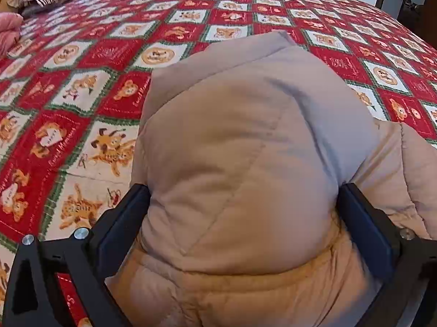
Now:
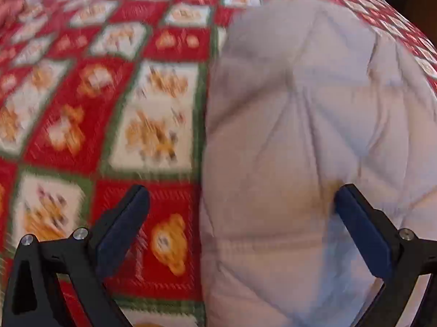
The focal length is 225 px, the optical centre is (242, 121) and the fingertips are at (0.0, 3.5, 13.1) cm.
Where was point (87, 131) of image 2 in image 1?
[30, 198]
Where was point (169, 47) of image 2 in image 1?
[128, 100]
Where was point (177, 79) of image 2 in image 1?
[124, 146]
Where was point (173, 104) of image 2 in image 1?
[111, 181]
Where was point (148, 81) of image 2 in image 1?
[93, 146]
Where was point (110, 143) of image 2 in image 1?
[47, 216]
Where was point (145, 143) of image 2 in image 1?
[77, 225]
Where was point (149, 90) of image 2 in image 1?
[91, 158]
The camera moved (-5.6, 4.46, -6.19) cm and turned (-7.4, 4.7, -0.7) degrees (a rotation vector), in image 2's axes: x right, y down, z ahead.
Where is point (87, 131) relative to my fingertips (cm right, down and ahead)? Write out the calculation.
Match in image 1: (30, 198)
Lens distortion: too large to triangulate
Depth ≈ 17.8 cm
Right of the camera ≈ -15.0 cm
Down from the camera ≈ 0.9 cm
From the fingertips = (right, down, depth) − fingertips = (-15.0, 0.9, 17.8) − (0.0, 3.5, 13.1) = (-15.0, -2.6, 4.7) cm
Between the fingers? no
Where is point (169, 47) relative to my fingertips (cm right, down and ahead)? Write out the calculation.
Match in image 1: (128, 100)
Lens distortion: too large to triangulate
Depth ≈ 28.3 cm
Right of the camera ≈ -10.0 cm
Down from the camera ≈ -10.1 cm
From the fingertips = (right, down, depth) − fingertips = (-10.0, -10.1, 28.3) − (0.0, 3.5, 13.1) = (-10.0, -13.6, 15.2) cm
Between the fingers? no
